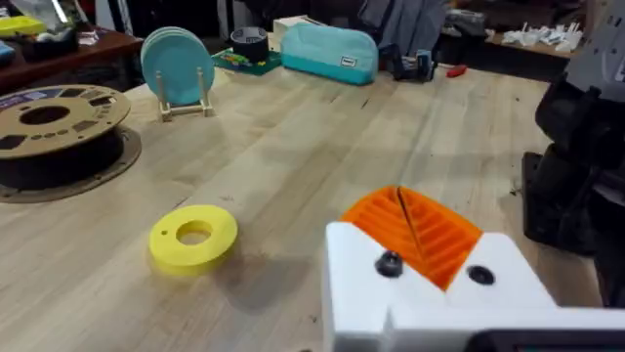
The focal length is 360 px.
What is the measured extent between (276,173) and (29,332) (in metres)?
0.300

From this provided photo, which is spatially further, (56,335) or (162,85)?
(162,85)

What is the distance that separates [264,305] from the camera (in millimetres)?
322

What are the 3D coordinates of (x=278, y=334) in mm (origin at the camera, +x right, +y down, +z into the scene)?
(-26, 131, 300)

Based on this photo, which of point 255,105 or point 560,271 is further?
point 255,105

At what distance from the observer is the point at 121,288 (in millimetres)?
329

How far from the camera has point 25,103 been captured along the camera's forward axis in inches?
18.88

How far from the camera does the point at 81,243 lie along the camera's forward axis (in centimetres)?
37.1

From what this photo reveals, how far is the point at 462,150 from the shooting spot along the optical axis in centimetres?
55.9

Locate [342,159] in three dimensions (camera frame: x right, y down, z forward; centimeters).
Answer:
(4.8, -2.9, 52.2)

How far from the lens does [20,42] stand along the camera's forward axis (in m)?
1.113

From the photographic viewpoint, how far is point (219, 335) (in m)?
0.297

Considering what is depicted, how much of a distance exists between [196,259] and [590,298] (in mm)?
383

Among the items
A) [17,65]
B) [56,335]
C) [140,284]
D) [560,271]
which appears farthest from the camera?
[17,65]

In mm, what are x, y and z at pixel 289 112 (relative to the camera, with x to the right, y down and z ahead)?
(-36, -120, 641)

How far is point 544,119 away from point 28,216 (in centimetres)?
58.1

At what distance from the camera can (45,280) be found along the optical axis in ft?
1.094

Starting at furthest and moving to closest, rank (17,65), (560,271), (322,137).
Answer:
1. (17,65)
2. (322,137)
3. (560,271)

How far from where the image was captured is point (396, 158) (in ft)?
1.739

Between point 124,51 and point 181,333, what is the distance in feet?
4.096

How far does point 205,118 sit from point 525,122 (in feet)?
1.879

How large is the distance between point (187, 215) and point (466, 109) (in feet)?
1.813

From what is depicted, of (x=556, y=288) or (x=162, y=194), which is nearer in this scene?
(x=556, y=288)
